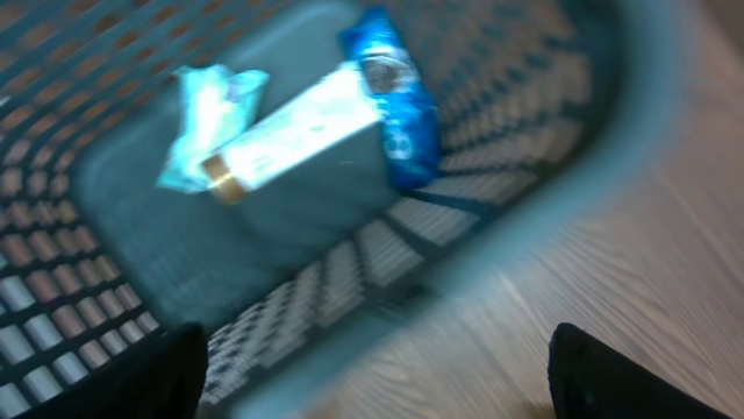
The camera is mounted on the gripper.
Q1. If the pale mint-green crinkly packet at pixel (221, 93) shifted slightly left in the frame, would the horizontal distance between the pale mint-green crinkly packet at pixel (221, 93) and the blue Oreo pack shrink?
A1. No

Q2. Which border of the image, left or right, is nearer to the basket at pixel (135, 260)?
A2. Left

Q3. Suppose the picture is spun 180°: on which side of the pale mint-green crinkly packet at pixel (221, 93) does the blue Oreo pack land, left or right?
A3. Left

